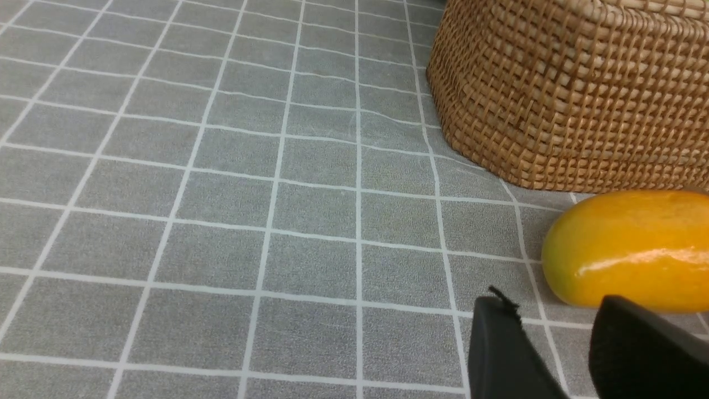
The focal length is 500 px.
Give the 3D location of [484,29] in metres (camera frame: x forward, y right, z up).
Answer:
(0.308, 0.079, 0.103)

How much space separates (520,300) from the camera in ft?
0.873

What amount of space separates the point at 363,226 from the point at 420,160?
0.256ft

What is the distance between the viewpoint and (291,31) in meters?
0.425

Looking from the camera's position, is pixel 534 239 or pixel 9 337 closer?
pixel 9 337

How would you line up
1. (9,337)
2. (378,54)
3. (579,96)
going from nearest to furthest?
(9,337) → (579,96) → (378,54)

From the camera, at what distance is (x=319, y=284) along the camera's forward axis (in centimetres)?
25.0

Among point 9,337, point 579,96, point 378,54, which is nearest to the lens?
point 9,337

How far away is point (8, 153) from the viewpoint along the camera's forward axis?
0.273 meters

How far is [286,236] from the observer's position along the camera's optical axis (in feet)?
0.877

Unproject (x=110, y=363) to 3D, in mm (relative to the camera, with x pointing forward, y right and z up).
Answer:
(204, -98, -66)

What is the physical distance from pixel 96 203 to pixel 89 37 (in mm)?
166

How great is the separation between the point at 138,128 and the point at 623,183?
1.027 ft

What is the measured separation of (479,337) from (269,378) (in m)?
0.135

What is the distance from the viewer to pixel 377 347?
230 millimetres

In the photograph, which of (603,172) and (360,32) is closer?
(603,172)

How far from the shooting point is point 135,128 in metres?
0.305

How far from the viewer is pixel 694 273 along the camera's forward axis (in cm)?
23.2

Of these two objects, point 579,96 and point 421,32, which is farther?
point 421,32

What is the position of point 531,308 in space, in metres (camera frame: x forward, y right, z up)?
(0.263, 0.092, -0.057)

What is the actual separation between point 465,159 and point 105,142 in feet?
0.742

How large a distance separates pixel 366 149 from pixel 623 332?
241 millimetres

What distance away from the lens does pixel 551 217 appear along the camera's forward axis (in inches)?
12.52
